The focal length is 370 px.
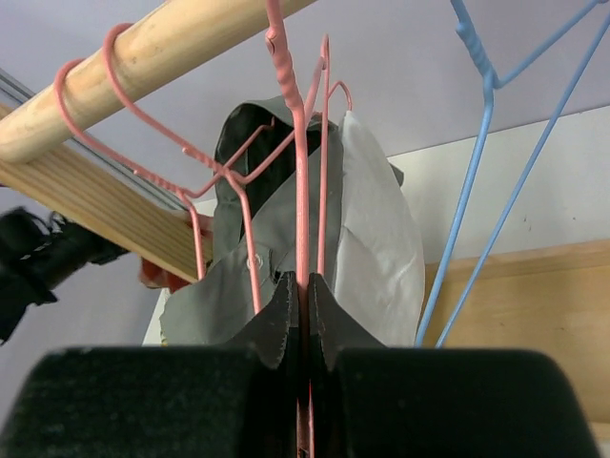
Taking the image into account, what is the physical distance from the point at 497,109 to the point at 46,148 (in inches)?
26.90

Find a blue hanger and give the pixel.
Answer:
(467, 192)

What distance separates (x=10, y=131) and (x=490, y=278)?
1.961 ft

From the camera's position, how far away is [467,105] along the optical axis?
26.14 inches

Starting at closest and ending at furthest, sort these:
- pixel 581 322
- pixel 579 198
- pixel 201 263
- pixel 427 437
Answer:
pixel 427 437 → pixel 201 263 → pixel 581 322 → pixel 579 198

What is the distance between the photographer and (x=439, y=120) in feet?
2.311

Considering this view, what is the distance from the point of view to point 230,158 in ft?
1.105

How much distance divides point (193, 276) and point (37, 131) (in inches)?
7.61

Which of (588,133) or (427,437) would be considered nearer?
(427,437)

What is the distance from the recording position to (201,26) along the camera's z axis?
0.522 feet

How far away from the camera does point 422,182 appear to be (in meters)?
0.737

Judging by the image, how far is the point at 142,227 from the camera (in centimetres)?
33.1

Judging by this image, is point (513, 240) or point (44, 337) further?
point (44, 337)

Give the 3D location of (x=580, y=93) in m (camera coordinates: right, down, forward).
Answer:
(0.451, -0.230, 0.611)

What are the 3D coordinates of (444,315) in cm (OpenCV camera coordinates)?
(21.5, 13.0, 59.0)

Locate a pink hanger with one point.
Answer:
(302, 191)

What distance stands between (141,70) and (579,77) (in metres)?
0.678

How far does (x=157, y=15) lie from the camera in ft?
0.542

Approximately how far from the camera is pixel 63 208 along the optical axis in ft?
0.912
